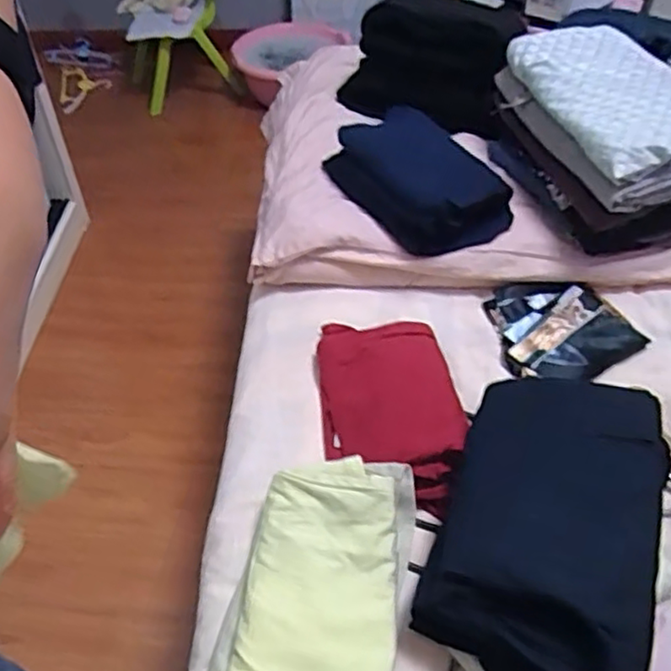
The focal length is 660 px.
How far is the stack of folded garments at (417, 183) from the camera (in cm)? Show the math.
Opposite edges: (355, 123), (485, 243)
True size ≈ 25.6 cm
Apparent size = √((485 - 355)² + (243 - 123)²) = 177 px
Distance = focal length × true size / apparent size = 660 × 25.6 / 177 = 95.5 cm
